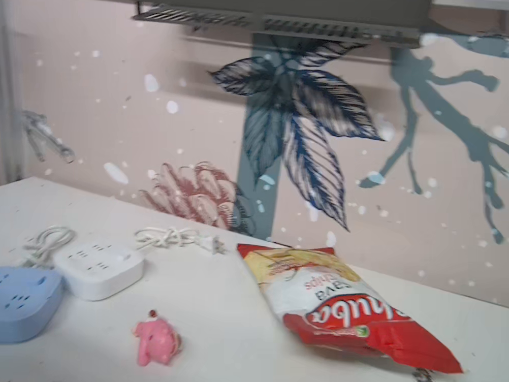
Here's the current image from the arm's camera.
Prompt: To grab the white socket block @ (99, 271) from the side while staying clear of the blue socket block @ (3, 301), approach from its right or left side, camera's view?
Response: right

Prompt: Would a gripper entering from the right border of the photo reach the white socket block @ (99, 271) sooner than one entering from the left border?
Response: no

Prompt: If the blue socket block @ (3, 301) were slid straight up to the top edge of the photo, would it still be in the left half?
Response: yes

